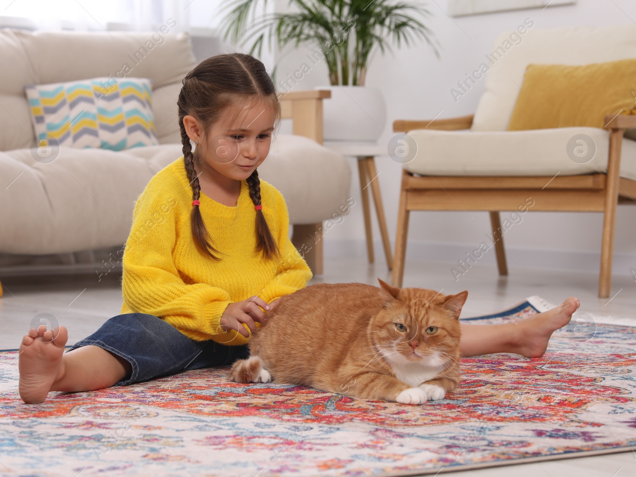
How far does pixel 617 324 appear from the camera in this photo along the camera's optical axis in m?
1.96

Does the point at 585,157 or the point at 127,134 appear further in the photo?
the point at 127,134

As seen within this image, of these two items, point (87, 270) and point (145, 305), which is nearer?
point (145, 305)

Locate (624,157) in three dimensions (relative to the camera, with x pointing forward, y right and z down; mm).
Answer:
(2514, 1025, -271)

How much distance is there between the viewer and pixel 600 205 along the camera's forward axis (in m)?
2.47

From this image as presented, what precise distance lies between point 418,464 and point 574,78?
239 cm

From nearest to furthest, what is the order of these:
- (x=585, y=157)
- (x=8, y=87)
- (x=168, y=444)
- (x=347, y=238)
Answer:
(x=168, y=444)
(x=585, y=157)
(x=8, y=87)
(x=347, y=238)

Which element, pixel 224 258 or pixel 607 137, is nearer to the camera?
pixel 224 258

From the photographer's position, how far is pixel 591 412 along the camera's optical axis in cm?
106

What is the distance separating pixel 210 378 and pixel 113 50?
2.36 m

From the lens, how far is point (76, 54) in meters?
3.22

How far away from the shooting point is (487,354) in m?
1.55

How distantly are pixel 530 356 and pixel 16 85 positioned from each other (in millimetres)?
2445

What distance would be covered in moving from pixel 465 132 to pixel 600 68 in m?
0.64

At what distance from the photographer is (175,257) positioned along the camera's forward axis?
138cm

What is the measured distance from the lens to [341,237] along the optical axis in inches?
176

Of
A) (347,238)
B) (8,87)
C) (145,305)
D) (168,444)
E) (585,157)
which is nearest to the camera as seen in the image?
(168,444)

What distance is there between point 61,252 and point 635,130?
2081 mm

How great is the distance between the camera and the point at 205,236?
4.55 feet

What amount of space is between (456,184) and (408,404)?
5.39 ft

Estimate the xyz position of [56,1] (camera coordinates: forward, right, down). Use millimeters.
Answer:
(3450, -1207, -1096)

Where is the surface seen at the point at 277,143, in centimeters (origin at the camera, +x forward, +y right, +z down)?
(284, -15, -36)

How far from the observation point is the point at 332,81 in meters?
3.63
